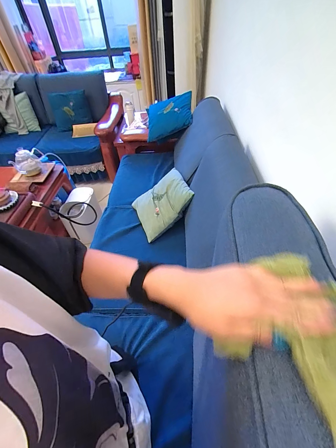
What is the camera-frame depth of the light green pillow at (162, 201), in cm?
124.0
